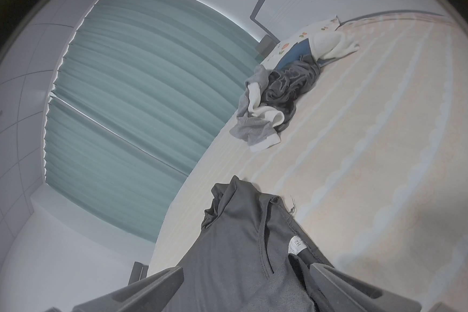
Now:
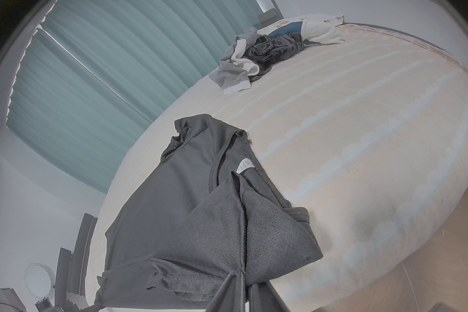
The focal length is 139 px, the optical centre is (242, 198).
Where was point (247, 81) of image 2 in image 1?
[274, 134]
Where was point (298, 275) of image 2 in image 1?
out of view
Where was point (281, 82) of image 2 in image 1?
[319, 131]
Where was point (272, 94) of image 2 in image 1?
[314, 155]
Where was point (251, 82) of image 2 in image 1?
[279, 134]
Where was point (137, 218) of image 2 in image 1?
[186, 305]
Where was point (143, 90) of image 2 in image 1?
[173, 146]
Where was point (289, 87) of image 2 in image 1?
[333, 140]
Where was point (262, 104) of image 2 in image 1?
[305, 173]
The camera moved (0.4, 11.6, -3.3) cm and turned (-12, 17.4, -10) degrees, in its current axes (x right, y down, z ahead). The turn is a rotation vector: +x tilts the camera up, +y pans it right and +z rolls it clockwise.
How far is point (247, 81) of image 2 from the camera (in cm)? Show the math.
In image 1: (274, 134)
Lens distortion: too large to triangulate
Estimated depth ≈ 30.8 cm
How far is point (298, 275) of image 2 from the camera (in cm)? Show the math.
In image 1: out of view, so can't triangulate
Estimated depth ≈ 10.2 cm
